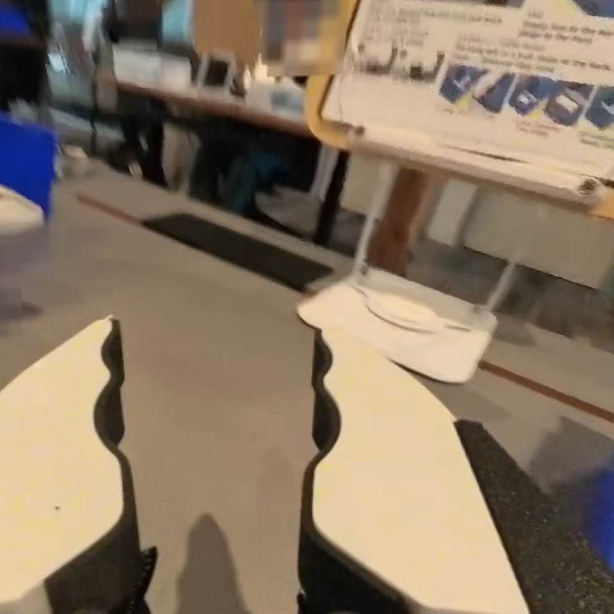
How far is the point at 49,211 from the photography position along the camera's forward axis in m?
0.596

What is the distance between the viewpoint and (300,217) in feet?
12.326

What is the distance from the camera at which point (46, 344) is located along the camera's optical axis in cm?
34.1

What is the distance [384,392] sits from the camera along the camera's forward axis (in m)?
0.101

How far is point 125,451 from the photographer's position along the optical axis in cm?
26.7

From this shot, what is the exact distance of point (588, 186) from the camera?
0.445 meters

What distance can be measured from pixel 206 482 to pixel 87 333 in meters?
0.180

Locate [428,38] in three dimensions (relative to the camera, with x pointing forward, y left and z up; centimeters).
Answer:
(48.9, -9.9, 23.1)

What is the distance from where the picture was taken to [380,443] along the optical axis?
8.7 cm

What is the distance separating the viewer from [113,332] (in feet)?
0.373

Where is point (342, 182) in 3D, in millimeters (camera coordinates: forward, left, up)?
(2221, -126, 510)

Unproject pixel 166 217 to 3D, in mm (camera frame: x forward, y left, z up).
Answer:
(679, 201, 122)

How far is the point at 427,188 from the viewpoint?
258.8 cm
